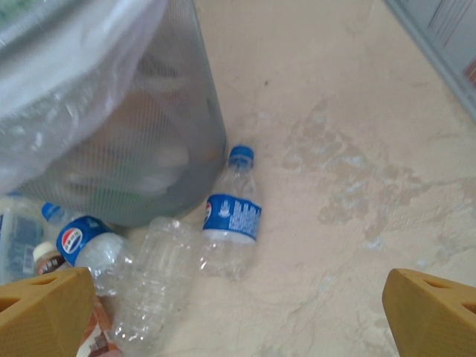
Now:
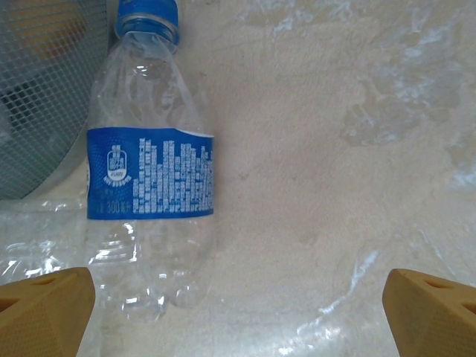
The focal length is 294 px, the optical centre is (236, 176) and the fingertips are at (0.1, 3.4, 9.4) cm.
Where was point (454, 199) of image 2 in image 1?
[367, 254]
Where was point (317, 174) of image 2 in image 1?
[306, 234]
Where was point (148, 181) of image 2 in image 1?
[236, 217]
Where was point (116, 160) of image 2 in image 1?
[225, 207]
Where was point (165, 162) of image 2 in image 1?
[244, 211]
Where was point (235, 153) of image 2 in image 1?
[268, 220]
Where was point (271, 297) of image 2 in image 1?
[278, 294]
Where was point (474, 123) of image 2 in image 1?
[375, 221]
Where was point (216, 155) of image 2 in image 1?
[260, 219]
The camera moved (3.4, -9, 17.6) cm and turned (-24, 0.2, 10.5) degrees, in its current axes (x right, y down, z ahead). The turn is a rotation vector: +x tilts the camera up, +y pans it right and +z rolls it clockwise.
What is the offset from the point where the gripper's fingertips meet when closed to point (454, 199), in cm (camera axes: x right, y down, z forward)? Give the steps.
Match in image 1: (367, 254)
Lens distortion: small
With the camera's turn undone = (367, 254) rotated by (24, -0.2, -10.5) degrees = (366, 104)
Disparity in y = 104 − 199 = -95 px
Pixels from centre = 104 − 176 = -72 px
Depth = (focal length × move down − pixels from centre × move ahead) / disparity = (294 × (-9) − (-72) × 17.6) / (-95) = (-2646 − (-1267.2)) / (-95) = -1378.8 / (-95) = 14.5 cm
Right of the camera ≈ 10.9 cm
Down from the camera ≈ 1.1 cm
Offset = (right, down, depth) − fingertips = (10.9, 1.1, 14.5) − (0.1, 3.4, 9.4) = (10.8, -2.3, 5.1) cm
Would closing now pinch that exact spot? no
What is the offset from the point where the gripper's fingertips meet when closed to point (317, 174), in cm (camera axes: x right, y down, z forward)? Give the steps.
Match in image 1: (306, 234)
Lens distortion: small
With the camera's turn undone = (306, 234) rotated by (24, -0.2, -10.5) degrees = (304, 96)
Disparity in y = 96 − 174 = -78 px
Pixels from centre = 96 − 176 = -80 px
Depth = (focal length × move down − pixels from centre × move ahead) / disparity = (294 × (-9) − (-80) × 17.6) / (-78) = (-2646 − (-1408)) / (-78) = -1238 / (-78) = 15.9 cm
Right of the camera = (x − centre x) × depth / focal length = (317 − 236) × 15.9 / 294 = 4.4 cm
Down from the camera = (y − centre y) × depth / focal length = (174 − 176) × 15.9 / 294 = -0.1 cm
Offset = (right, down, depth) − fingertips = (4.4, -0.1, 15.9) − (0.1, 3.4, 9.4) = (4.3, -3.5, 6.5) cm
Would closing now pinch that exact spot? no
